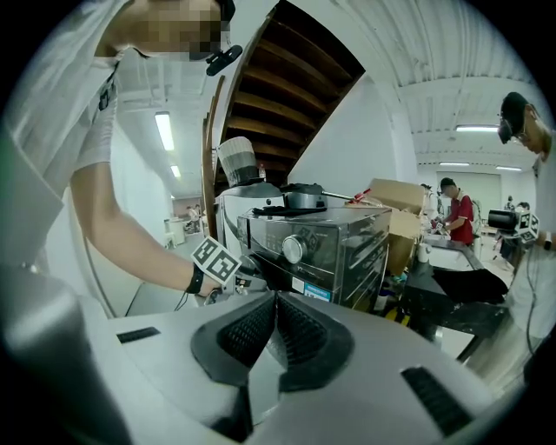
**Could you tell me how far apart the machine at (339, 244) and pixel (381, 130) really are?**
1761 mm.

